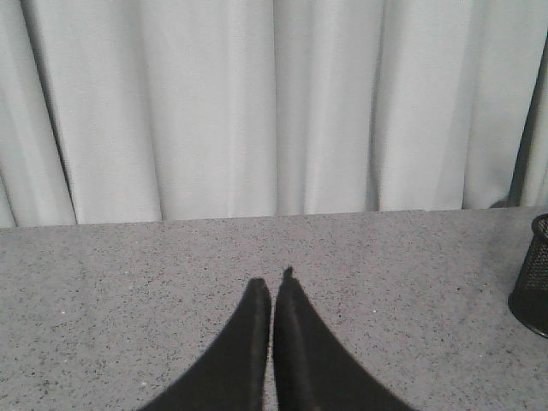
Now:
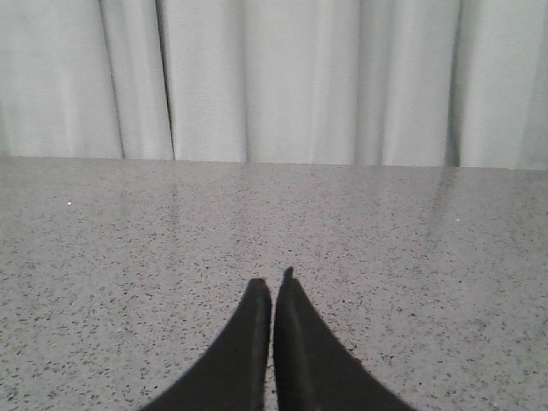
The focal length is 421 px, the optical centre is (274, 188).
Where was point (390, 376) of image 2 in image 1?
out of view
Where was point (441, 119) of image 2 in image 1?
[361, 167]
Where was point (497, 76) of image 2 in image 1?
[415, 126]
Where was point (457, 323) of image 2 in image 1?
out of view
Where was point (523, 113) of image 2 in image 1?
[439, 161]
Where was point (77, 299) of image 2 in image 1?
out of view
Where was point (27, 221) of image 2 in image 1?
out of view
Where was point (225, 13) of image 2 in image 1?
[121, 68]
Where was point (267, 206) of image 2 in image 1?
[180, 308]
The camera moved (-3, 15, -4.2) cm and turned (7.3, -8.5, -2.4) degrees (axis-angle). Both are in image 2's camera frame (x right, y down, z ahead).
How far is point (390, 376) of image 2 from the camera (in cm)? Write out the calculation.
Match in image 1: out of view, so can't triangulate
Depth by eye ≈ 22.9 cm
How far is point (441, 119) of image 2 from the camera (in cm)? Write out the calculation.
Match in image 1: (361, 167)
Lens distortion: small
With the camera's turn undone = (361, 167) rotated by (-7.3, 8.5, 2.4) degrees = (429, 226)
Shift in y = 226 − 119 = 107 px
Pixels from centre = 226 − 188 = 38 px
Depth = (focal length × move down − pixels from centre × move ahead) ÷ shift = (421 × 15 − 38 × (-4.2)) ÷ 107 = (6315 − (-159.6)) ÷ 107 = 6474.6 ÷ 107 = 60.5 cm
